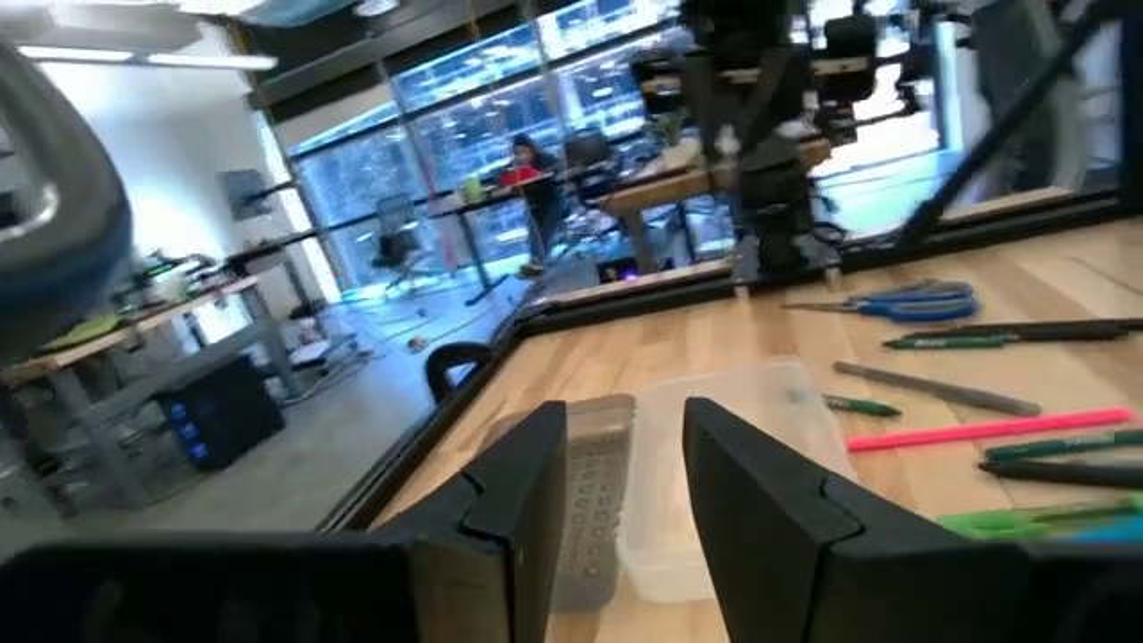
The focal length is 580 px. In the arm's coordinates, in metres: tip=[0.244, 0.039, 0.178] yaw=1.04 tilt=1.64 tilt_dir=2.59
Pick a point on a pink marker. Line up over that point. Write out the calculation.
Pink marker: at (1104, 417)
Spot straight below the gripper: below the picture
Offset right in the picture ≈ 0.267 m
Offset up in the picture ≈ 0.216 m
Picture right, in the arm's axes = (cos(yaw), sin(yaw)) = (cos(1.04), sin(1.04)) = (0.506, 0.862)
Picture up, in the arm's axes = (-sin(yaw), cos(yaw)) = (-0.862, 0.506)
Move = offset right · picture right + offset up · picture up = 0.267 · (0.506, 0.862) + 0.216 · (-0.862, 0.506) = (-0.051, 0.339) m
Goal = tip + move = (0.244, 0.039) + (-0.051, 0.339) = (0.193, 0.378) m
Length of the move = √((-0.051)² + 0.339²) = 0.343 m
Lined up to begin with (within 0.02 m)? 0.343 ≥ 0.02, so no
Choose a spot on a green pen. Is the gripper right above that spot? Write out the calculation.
Green pen: at (1042, 452)
Spot straight below the gripper: below the picture
Offset right in the picture ≈ 0.218 m
Offset up in the picture ≈ 0.200 m
Picture right, in the arm's axes = (cos(yaw), sin(yaw)) = (cos(1.04), sin(1.04)) = (0.506, 0.862)
Picture up, in the arm's axes = (-sin(yaw), cos(yaw)) = (-0.862, 0.506)
Move = offset right · picture right + offset up · picture up = 0.218 · (0.506, 0.862) + 0.200 · (-0.862, 0.506) = (-0.062, 0.289) m
Goal = tip + move = (0.244, 0.039) + (-0.062, 0.289) = (0.182, 0.328) m
Length of the move = √((-0.062)² + 0.289²) = 0.296 m
Lined up (within 0.02 m)? 0.296 ≥ 0.02, so no
